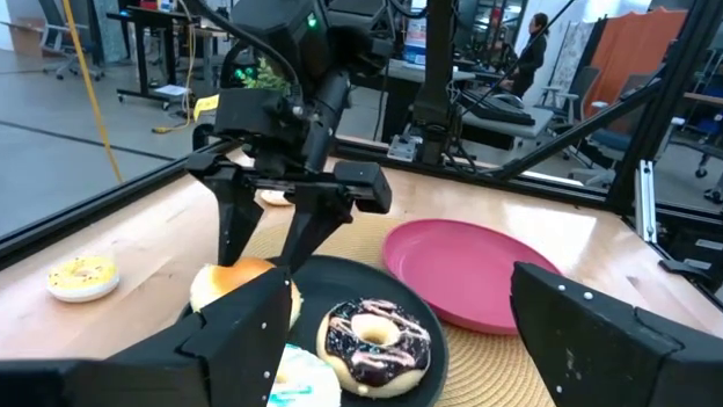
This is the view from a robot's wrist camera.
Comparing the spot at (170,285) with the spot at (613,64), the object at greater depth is the spot at (613,64).
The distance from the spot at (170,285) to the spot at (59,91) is 5133 millimeters.
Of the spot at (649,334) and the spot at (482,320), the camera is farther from the spot at (482,320).
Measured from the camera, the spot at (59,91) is 4152 millimeters away.
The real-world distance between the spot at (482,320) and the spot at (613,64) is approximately 4204 millimeters.
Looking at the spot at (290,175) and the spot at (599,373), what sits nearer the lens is the spot at (599,373).
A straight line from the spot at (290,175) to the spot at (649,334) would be 273 millimeters long.
